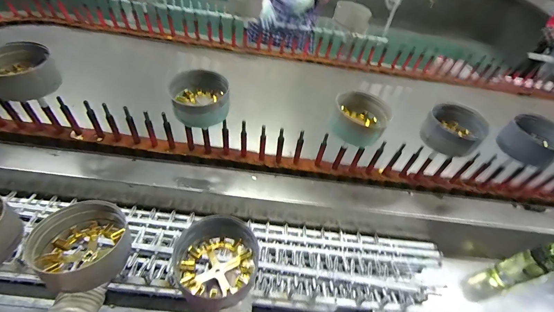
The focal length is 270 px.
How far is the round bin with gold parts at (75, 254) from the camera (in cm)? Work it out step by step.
Endpoints: (22, 248), (131, 248)
Physical size ≈ 18.6 cm
Apparent size = 131 - 22 = 109 px
Depth = focal length × physical size / apparent size = 270 × 18.6 / 109 = 46.1 cm
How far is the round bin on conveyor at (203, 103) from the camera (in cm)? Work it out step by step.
Endpoints: (168, 90), (229, 90)
Physical size ≈ 14.3 cm
Apparent size = 229 - 168 = 61 px
Depth = focal length × physical size / apparent size = 270 × 14.3 / 61 = 63.3 cm
